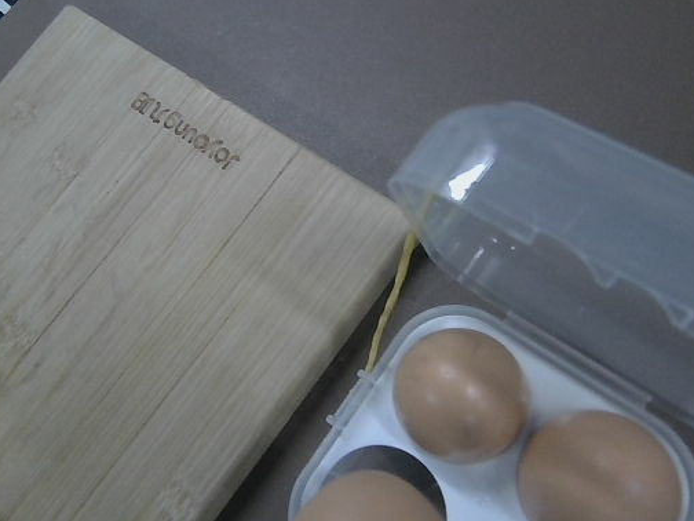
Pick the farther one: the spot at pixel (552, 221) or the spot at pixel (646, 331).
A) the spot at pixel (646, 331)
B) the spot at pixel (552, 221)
A
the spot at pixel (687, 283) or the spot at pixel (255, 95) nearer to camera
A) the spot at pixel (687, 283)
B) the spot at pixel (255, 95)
A
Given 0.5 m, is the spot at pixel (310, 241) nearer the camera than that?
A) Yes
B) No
A
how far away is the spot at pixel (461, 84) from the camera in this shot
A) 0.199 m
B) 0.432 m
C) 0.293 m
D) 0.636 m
C
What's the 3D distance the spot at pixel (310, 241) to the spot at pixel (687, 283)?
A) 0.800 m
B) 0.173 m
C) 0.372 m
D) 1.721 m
B
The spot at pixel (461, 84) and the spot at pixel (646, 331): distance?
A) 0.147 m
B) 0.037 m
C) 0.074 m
A
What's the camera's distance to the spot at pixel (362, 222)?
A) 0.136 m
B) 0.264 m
B
